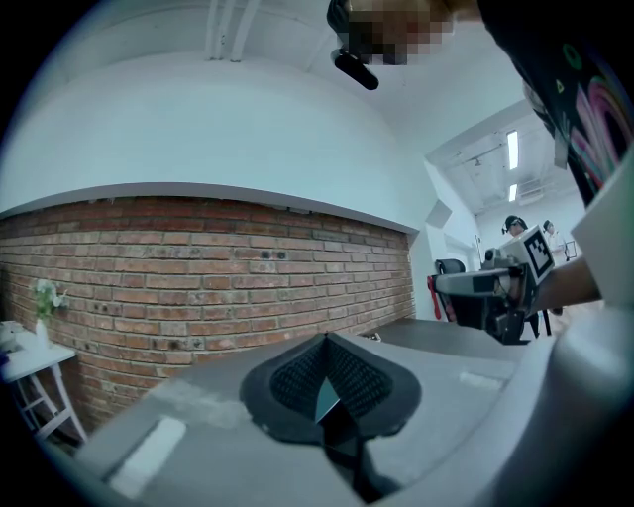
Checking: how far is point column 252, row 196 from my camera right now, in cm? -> 54.8 centimetres.
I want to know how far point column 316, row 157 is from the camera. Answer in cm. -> 67.2 centimetres.
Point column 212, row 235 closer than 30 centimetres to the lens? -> No.
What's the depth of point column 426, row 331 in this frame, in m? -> 0.666 metres.
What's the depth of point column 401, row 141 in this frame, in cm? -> 120.2 centimetres.
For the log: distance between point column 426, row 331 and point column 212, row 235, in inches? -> 44.7 inches.
